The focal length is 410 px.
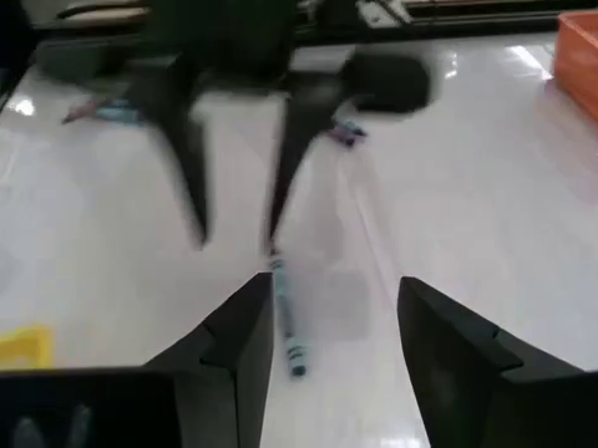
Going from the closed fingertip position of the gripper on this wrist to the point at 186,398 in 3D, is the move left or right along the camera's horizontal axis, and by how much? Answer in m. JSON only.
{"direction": "left", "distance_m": 0.024}

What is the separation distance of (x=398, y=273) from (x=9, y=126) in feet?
1.26

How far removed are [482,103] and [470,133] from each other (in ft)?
0.19

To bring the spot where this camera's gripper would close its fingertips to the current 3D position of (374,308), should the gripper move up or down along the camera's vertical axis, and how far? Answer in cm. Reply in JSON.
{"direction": "down", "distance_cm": 3.3}

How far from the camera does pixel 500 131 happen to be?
37.3cm

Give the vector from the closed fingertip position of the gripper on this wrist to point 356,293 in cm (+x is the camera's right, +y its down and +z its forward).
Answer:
(2.5, 2.5, 15.1)

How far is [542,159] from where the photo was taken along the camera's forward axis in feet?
1.13

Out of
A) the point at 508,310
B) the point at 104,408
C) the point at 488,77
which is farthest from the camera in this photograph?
the point at 488,77

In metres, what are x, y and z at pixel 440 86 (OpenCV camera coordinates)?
(0.151, -0.146, 0.428)

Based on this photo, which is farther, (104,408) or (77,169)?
(77,169)

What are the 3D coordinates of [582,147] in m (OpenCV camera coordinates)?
(0.254, -0.069, 0.356)

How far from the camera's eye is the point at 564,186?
1.061 ft

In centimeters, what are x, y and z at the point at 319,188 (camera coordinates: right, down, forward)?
(1.7, -2.8, 32.5)

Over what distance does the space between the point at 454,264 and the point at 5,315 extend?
291 millimetres

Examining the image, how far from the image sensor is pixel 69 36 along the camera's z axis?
0.48m

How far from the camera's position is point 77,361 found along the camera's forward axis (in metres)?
0.23

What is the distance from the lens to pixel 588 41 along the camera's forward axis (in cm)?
36.5

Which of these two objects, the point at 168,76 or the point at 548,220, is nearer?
the point at 168,76

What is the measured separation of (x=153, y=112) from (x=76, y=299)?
0.455 ft

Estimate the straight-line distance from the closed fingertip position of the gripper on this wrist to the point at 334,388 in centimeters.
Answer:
13.1

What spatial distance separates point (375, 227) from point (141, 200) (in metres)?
0.18

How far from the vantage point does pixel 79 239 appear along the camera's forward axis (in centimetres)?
29.2

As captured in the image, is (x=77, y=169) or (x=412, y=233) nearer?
(x=412, y=233)

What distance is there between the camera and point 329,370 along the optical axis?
8.92 inches

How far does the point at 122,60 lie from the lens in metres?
0.20

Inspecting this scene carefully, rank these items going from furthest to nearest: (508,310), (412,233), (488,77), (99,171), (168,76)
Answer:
(488,77) → (99,171) → (412,233) → (508,310) → (168,76)

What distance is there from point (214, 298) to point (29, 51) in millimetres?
396
